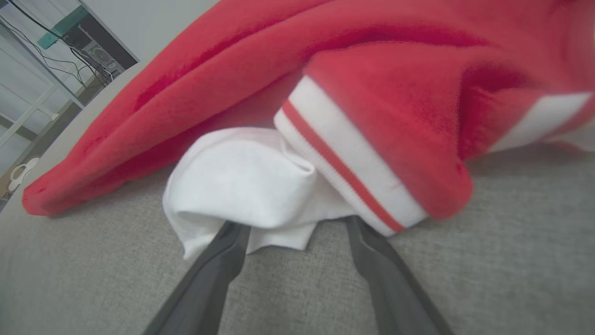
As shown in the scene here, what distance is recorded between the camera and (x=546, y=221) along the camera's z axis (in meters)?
0.06

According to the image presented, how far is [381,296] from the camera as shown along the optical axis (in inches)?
2.44

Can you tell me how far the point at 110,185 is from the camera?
169 millimetres

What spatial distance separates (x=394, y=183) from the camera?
6.8 cm

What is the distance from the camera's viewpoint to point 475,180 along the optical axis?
0.241 ft

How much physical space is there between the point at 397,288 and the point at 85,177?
189 mm

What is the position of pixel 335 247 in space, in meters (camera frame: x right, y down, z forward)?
(0.013, 0.029, 0.082)

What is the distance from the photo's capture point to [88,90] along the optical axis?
1.47m

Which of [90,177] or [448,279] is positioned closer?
[448,279]

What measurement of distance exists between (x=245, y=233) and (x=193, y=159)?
0.113 ft

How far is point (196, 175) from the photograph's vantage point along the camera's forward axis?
0.09m

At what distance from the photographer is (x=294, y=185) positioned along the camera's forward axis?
0.241ft

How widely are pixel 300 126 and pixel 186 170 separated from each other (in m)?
0.05

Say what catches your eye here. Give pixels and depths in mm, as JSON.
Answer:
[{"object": "white sleeve", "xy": [240, 177], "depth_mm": 80}]

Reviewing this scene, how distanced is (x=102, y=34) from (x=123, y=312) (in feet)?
4.67

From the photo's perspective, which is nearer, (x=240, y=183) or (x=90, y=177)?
(x=240, y=183)

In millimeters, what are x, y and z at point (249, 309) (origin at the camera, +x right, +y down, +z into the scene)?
(-18, 53, 83)
